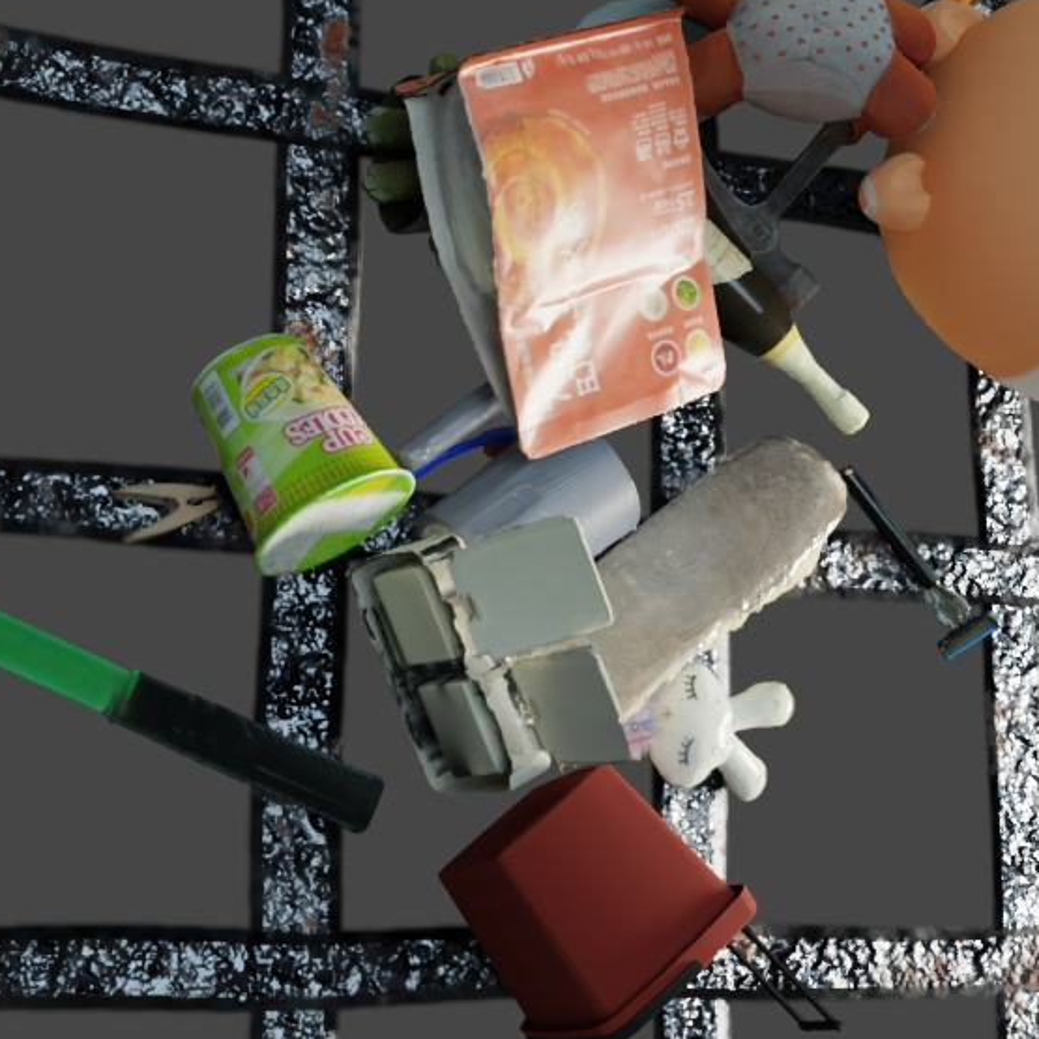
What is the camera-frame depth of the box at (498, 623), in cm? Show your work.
Edges: (445, 534), (516, 790)
Real size across the line of sight ≈ 14.3 cm
Apparent size = √((516 − 445)² + (790 − 534)²) = 266 px
Focal length ≈ 1720 px
Depth = focal length × real size ÷ apparent size = 1720 × 14.3 ÷ 266 = 92.5 cm
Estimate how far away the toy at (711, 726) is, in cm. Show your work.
Edges: (629, 729), (767, 770)
Real size across the line of sight ≈ 8.7 cm
Apparent size = √((767 − 629)² + (770 − 729)²) = 144 px
Depth = focal length × real size ÷ apparent size = 1720 × 8.7 ÷ 144 = 103.9 cm
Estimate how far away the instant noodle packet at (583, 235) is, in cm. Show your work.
Edges: (535, 41), (629, 426)
Real size across the line of sight ≈ 22.3 cm
Apparent size = √((629 − 535)² + (426 − 41)²) = 396 px
Depth = focal length × real size ÷ apparent size = 1720 × 22.3 ÷ 396 = 96.9 cm
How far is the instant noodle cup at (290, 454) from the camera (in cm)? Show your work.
Edges: (261, 336), (346, 553)
Real size across the line of sight ≈ 12.8 cm
Apparent size = √((346 − 261)² + (553 − 336)²) = 233 px
Depth = focal length × real size ÷ apparent size = 1720 × 12.8 ÷ 233 = 94.5 cm
